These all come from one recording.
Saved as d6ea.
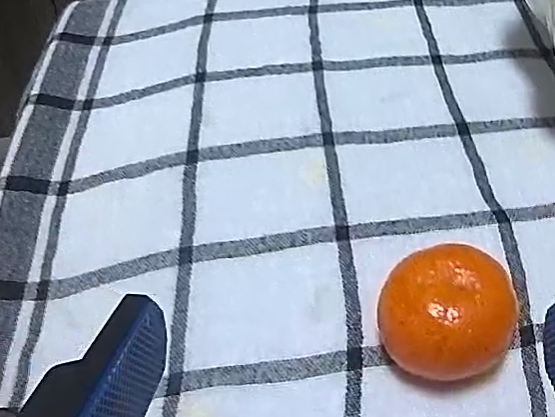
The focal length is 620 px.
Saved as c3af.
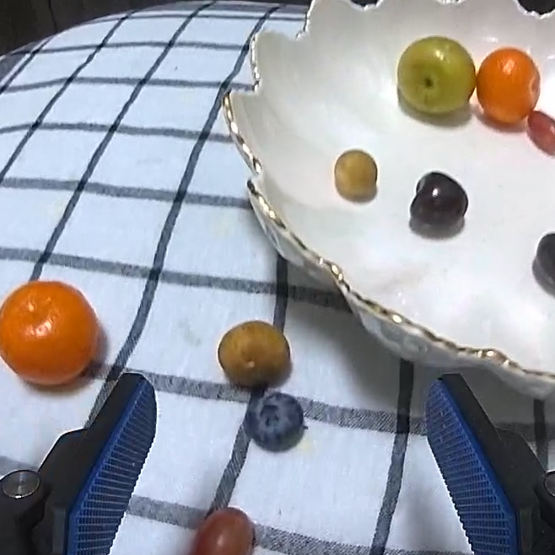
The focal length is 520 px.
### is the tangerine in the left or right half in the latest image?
left

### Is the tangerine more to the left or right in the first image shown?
right

